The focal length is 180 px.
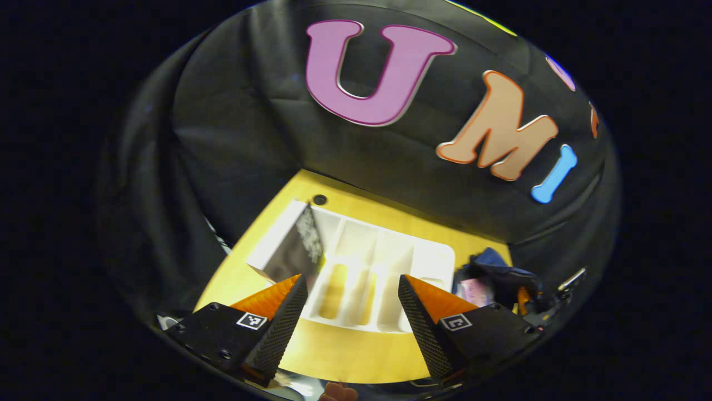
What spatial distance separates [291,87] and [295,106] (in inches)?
2.38

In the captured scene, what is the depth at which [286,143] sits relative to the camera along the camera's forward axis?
0.48m

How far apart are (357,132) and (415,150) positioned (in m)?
0.15

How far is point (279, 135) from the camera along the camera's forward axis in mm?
452

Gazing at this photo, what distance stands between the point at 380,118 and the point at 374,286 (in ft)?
1.52

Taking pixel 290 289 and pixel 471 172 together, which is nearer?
pixel 290 289

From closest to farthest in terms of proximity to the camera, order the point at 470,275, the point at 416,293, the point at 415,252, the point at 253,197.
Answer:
the point at 416,293, the point at 415,252, the point at 470,275, the point at 253,197

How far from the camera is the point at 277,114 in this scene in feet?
1.27

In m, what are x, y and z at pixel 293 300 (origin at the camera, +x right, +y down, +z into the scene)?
(-0.043, 0.075, 0.099)

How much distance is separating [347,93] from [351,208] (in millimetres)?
414

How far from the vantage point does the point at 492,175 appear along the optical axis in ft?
1.29

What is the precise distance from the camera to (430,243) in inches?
14.29

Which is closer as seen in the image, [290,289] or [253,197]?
[290,289]

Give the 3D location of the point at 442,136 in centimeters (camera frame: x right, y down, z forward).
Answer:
(19.6, -17.3, 34.6)

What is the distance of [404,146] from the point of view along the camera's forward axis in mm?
400

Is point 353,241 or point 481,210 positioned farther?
point 481,210

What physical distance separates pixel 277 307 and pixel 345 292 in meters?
0.37

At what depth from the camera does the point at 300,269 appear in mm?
308

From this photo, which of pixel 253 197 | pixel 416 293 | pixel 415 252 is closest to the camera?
pixel 416 293

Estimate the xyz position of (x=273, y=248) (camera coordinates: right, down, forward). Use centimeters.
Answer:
(-11.5, 7.0, 22.2)

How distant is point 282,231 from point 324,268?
0.23 metres

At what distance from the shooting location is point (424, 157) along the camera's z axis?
41.1 centimetres

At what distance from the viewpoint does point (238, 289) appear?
1.058ft
